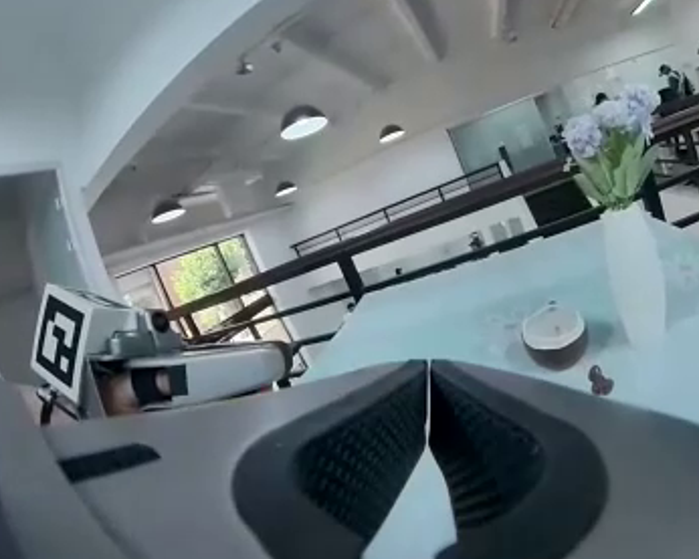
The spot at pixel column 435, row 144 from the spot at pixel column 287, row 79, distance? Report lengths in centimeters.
That's roughly 311.1 centimeters.

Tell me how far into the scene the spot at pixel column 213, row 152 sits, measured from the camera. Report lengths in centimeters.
The depth is 503.0 centimeters.

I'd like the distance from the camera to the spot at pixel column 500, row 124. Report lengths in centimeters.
The depth is 502.3 centimeters.

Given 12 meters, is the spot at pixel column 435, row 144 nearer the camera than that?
Yes.

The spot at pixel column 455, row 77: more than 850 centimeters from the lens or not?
No.

